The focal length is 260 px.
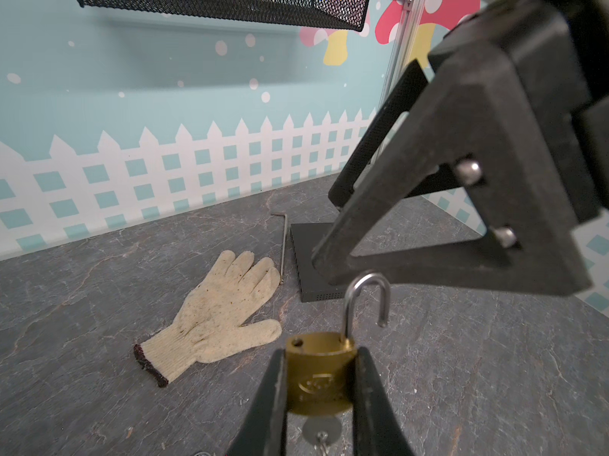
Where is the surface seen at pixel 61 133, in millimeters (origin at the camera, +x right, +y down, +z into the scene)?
(-380, -139, 416)

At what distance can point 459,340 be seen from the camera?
391 millimetres

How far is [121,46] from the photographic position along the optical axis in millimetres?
399

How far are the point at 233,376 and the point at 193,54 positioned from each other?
48.9cm

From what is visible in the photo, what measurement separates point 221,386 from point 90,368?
0.157 meters

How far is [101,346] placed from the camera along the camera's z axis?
1.128 ft

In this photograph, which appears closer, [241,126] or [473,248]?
[473,248]

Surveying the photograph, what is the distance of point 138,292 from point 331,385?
0.419 meters

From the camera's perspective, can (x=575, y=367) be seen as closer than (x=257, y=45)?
Yes

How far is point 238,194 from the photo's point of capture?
2.151 feet

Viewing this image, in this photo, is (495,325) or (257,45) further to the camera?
(257,45)

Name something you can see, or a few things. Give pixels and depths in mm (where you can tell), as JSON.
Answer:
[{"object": "shackle", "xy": [366, 292]}, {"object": "silver key", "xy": [320, 428], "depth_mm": 64}, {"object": "brass padlock", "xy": [318, 379], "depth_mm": 80}]

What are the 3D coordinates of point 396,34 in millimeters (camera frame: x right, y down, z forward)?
(249, -489, 660)

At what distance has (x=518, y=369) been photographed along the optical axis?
1.198 feet

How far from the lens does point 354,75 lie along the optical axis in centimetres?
65.8

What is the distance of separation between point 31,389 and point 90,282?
5.46 inches

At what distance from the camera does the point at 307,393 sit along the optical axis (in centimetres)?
7.6

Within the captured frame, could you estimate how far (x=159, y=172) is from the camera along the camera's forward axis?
52.4cm
